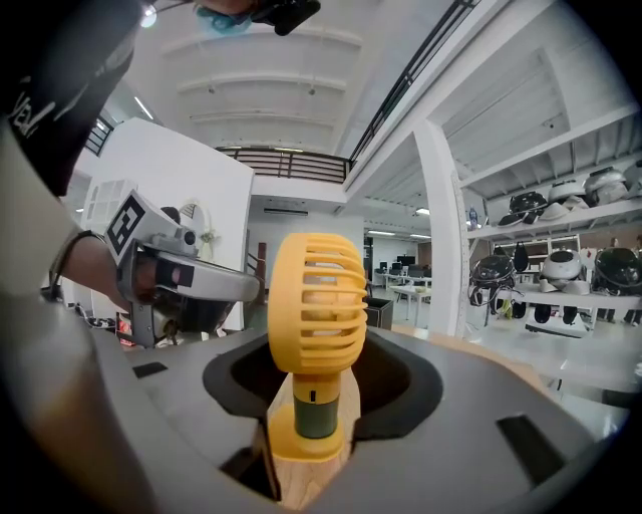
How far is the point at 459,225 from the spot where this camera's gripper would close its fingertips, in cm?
144.9

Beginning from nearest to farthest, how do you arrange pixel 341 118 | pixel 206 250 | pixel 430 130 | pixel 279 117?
pixel 430 130
pixel 206 250
pixel 341 118
pixel 279 117

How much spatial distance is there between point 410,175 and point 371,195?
3.774ft

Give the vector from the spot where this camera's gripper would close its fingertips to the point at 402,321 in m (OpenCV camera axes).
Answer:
(1.638, 1.297, 2.616)

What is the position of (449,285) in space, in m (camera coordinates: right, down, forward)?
(1.003, 0.239, 0.974)

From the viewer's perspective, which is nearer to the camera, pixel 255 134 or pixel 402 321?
pixel 402 321

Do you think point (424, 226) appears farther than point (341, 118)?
Yes

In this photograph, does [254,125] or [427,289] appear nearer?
[427,289]

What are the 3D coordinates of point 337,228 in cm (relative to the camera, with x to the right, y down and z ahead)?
(47.2, -83.5, 463.9)

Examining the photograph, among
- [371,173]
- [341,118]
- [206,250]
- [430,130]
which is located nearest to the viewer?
[430,130]

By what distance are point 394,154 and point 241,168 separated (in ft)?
6.675

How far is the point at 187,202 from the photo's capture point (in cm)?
144.0

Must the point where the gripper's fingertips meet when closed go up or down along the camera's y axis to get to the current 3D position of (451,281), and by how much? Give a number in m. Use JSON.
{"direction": "down", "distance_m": 0.152}

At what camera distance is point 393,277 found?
16.995ft

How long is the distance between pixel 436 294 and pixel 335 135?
18.927 feet

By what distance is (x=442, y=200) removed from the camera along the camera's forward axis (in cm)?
102.8

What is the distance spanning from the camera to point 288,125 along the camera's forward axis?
4.693m

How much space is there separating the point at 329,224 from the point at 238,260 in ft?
11.156

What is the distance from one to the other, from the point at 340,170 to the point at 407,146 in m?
2.359

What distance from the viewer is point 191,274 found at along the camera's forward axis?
4.54 inches

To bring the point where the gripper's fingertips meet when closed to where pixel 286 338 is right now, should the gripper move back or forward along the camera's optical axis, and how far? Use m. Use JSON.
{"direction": "back", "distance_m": 0.043}

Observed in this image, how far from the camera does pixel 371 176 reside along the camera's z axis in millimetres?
2309

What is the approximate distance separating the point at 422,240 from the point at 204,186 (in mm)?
7548

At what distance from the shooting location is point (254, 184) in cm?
311.4

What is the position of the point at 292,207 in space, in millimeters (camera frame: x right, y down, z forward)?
(-861, -1380, 4201)

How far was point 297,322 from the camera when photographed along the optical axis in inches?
2.49

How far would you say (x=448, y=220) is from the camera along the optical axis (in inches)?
38.88
